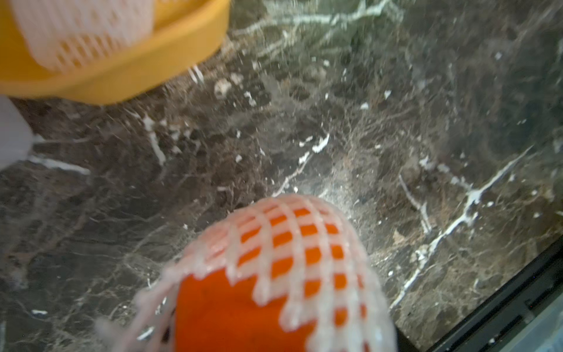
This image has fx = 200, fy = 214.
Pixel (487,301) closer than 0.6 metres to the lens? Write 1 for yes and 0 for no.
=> 1
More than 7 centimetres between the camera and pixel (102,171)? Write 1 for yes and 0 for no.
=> 1
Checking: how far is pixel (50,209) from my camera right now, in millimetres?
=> Close to 151 millimetres.
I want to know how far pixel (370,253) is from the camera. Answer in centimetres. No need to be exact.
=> Close to 20 centimetres.
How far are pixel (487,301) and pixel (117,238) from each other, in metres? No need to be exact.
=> Somewhere around 0.39 metres.
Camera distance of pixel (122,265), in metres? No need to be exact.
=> I'd estimate 0.16 metres.
